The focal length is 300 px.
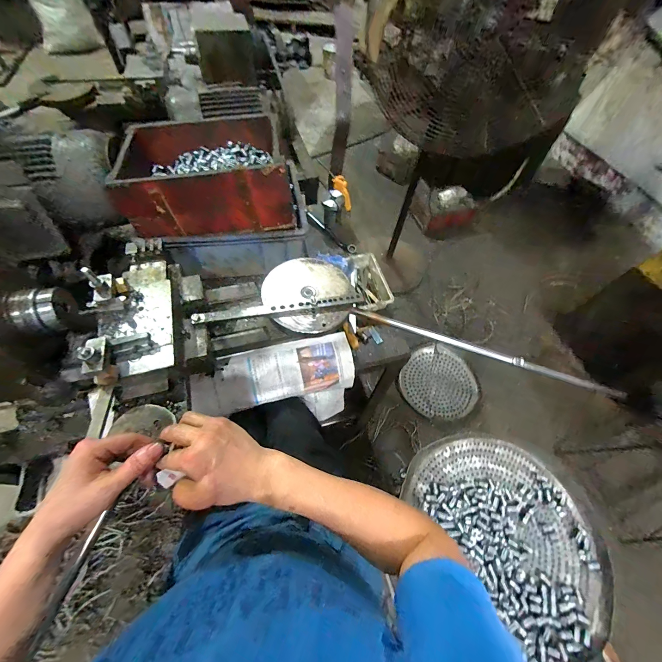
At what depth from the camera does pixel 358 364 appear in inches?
27.43

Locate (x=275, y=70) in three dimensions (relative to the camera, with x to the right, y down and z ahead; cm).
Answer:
(-17.7, -82.9, 94.9)

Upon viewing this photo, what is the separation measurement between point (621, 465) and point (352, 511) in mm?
1498

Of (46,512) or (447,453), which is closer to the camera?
(46,512)

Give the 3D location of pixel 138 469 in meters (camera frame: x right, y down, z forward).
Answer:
(-0.195, 0.140, 0.302)

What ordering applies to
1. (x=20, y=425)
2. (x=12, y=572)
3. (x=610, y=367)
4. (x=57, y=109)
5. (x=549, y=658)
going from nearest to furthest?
(x=12, y=572) → (x=549, y=658) → (x=20, y=425) → (x=57, y=109) → (x=610, y=367)

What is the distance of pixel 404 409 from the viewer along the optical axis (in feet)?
4.60

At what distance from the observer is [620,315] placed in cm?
141.6

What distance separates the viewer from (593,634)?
517 millimetres

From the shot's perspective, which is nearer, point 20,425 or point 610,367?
point 20,425

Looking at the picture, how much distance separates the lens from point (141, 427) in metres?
0.44

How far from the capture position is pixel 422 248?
173.5 cm

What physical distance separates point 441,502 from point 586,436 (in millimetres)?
1199

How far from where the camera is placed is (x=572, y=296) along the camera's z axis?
1.59m

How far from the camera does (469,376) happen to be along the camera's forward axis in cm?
146.8

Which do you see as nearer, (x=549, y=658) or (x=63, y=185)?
(x=549, y=658)

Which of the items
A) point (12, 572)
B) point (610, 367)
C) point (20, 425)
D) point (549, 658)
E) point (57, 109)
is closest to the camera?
point (12, 572)

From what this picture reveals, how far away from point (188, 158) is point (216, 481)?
0.76m

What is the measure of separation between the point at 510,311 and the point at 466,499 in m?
1.53

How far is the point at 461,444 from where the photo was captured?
0.67m

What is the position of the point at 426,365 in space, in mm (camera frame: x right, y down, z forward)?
(483, 174, 1507)

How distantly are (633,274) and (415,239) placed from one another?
1001mm

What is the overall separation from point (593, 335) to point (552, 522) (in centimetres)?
133.4
